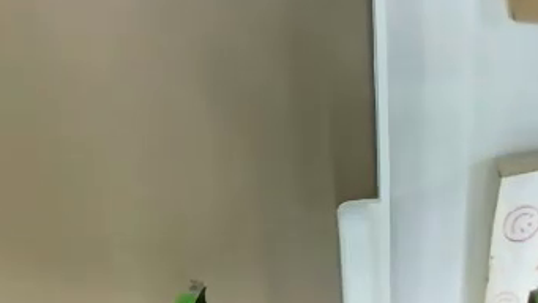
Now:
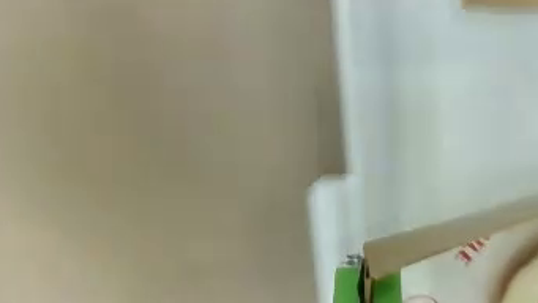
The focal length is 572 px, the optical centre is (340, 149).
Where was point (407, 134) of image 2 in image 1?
[433, 147]
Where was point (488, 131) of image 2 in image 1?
[511, 141]
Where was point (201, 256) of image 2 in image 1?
[209, 283]
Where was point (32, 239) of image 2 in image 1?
[18, 274]
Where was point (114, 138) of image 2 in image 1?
[113, 161]
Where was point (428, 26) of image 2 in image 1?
[457, 36]
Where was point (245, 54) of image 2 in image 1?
[262, 68]
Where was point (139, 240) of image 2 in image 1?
[141, 270]
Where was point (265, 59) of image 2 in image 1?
[284, 72]
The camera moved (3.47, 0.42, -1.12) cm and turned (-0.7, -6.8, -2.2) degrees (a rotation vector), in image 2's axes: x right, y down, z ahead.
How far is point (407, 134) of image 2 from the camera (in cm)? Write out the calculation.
In image 1: (433, 147)
Lens distortion: small
With the camera's turn undone = (433, 147) rotated by (0.7, 6.8, 2.2) degrees = (505, 145)
Shift in x = 505 - 407 = 98 px
Pixels from centre = 505 - 340 = 165 px
Depth = (focal length * move right - pixels from centre * move ahead) / shift = (572 * 3.47 - 165 * (-1.12)) / 98 = (1984.84 - (-184.8)) / 98 = 2169.64 / 98 = 22.1 cm
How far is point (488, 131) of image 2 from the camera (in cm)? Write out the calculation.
In image 1: (511, 141)
Lens distortion: small
With the camera's turn undone = (511, 141) rotated by (0.7, 6.8, 2.2) degrees = (588, 142)
Shift in x = 588 - 488 = 100 px
Pixels from centre = 588 - 340 = 248 px
Depth = (focal length * move right - pixels from centre * move ahead) / shift = (572 * 3.47 - 248 * (-1.12)) / 100 = (1984.84 - (-277.76)) / 100 = 2262.6 / 100 = 22.6 cm
